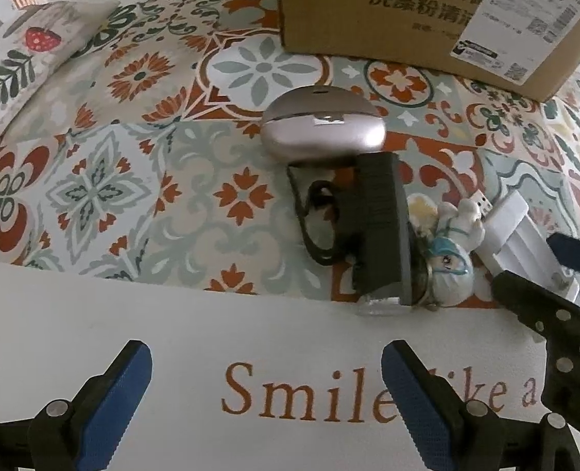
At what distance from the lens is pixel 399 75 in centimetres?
19.5

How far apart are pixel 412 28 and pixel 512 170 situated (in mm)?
112

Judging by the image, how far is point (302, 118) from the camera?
0.469 ft

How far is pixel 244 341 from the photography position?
0.447ft

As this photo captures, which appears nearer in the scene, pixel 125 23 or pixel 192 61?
pixel 192 61

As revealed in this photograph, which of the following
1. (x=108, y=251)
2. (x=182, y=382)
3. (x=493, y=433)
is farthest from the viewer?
(x=108, y=251)

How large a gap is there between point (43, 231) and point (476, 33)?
309 mm

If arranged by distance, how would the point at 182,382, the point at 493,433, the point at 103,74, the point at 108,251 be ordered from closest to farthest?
1. the point at 493,433
2. the point at 182,382
3. the point at 108,251
4. the point at 103,74

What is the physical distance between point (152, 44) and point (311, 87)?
15.9 cm

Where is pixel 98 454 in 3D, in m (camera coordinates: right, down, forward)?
(-0.049, 0.057, 0.056)

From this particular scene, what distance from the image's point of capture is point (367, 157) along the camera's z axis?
13.8 cm

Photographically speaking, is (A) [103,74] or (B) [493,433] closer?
(B) [493,433]

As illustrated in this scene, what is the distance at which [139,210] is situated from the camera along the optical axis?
15.8 cm

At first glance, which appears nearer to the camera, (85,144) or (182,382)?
(182,382)

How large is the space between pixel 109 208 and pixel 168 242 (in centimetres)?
4.5

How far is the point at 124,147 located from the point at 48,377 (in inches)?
5.74

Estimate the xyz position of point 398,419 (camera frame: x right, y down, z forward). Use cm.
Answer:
(5.2, 8.4, 12.3)

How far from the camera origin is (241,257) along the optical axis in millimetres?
149

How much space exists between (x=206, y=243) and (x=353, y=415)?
0.108m

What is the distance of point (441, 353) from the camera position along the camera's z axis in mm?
133

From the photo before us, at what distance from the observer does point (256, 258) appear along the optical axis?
149 millimetres

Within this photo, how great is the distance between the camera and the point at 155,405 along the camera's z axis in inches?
4.90

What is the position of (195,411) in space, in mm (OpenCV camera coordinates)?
(-43, 80, 124)
